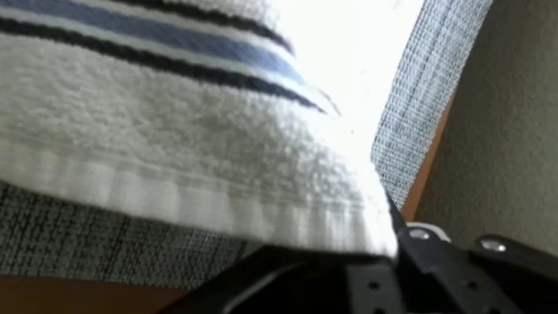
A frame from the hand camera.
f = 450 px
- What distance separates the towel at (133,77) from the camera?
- about 129 mm
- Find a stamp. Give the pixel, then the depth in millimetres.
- can't see any stamp
